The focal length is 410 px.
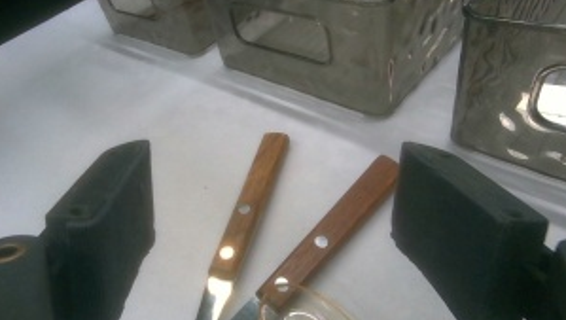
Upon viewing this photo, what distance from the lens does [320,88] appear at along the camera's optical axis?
27.1 centimetres

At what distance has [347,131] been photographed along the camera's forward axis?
257 mm

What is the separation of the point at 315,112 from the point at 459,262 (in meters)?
0.201

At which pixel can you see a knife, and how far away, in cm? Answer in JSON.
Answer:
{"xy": [337, 230], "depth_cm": 19.6}

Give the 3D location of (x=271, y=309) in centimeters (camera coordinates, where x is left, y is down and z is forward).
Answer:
(0.5, 6.3, 17.7)

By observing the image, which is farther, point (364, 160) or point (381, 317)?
point (364, 160)

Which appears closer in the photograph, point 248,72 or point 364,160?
point 364,160

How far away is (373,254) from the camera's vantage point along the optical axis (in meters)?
0.196

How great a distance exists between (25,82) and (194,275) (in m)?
0.313

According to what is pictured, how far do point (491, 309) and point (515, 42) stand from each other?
134 millimetres

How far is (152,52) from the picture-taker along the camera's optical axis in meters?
0.380

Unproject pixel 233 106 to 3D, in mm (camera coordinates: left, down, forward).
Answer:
(36, -39, 296)

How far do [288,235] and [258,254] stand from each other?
1.8 centimetres

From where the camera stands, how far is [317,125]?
0.868 feet

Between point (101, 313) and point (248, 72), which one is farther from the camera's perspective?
point (248, 72)

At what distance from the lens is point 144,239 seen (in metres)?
0.092

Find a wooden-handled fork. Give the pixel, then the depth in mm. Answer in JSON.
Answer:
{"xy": [247, 205], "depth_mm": 214}

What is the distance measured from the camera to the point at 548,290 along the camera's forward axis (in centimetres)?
6.8

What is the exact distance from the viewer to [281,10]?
9.72 inches
